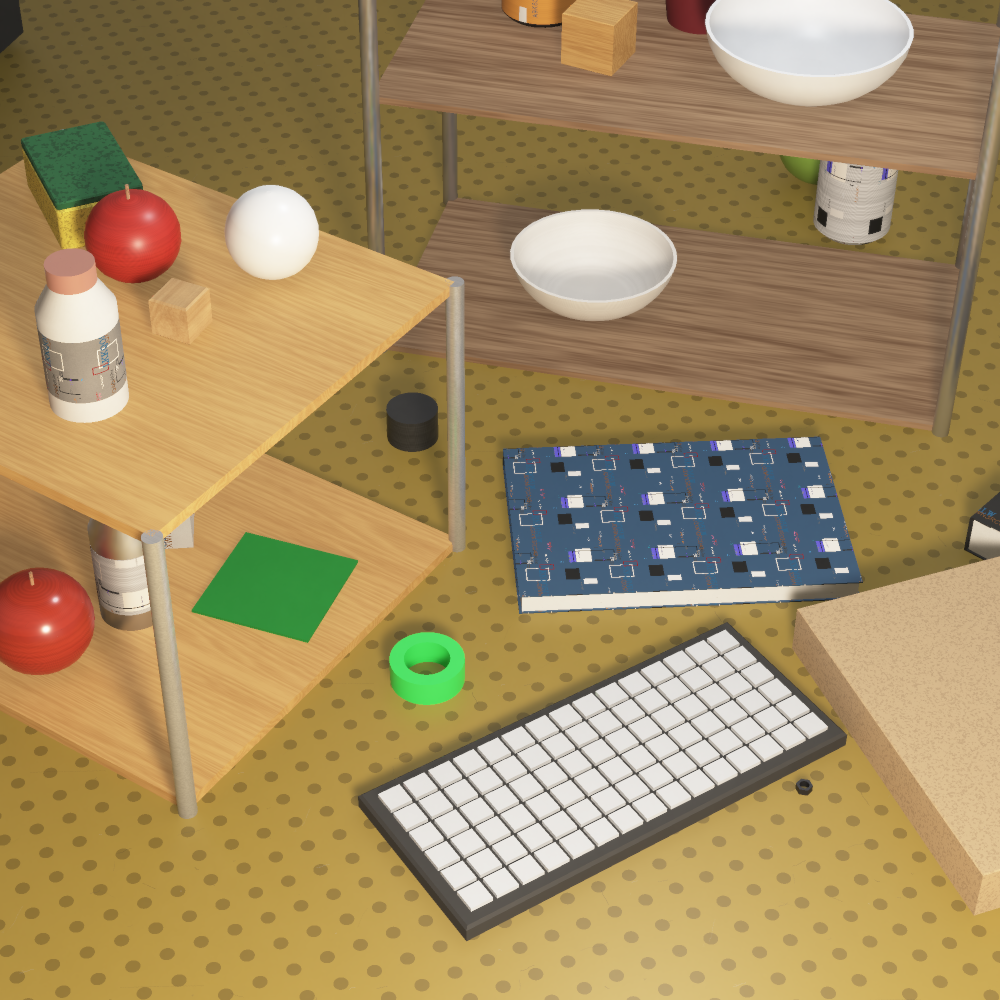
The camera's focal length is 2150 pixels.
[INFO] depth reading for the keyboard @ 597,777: 1.40 meters.
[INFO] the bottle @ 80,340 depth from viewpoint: 1.28 meters.
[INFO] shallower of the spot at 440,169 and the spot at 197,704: The spot at 197,704.
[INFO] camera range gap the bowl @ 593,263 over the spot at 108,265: 0.45 meters.
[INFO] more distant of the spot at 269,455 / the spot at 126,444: The spot at 269,455.
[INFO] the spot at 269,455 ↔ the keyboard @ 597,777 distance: 0.43 meters.
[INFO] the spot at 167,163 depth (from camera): 2.00 meters.
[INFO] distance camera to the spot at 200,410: 1.33 meters.
